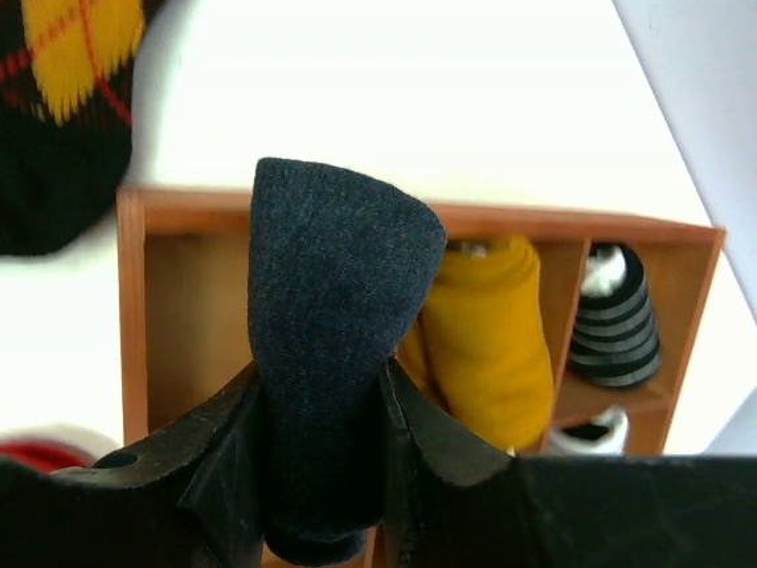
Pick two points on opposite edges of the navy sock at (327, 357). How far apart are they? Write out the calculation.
Actual size ≈ 8.5 cm
Opposite edges: (296, 562), (356, 174)
Size in pixels = √((356 − 296)² + (562 − 174)²) = 393 px
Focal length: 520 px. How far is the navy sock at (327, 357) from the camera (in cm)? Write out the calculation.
Depth = focal length × actual size ÷ size in pixels = 520 × 8.5 ÷ 393 = 11.2 cm
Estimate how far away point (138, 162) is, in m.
0.175
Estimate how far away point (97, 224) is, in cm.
17.6
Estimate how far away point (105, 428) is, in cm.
19.7
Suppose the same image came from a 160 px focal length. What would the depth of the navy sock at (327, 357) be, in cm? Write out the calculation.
Depth = focal length × actual size ÷ size in pixels = 160 × 8.5 ÷ 393 = 3.5 cm
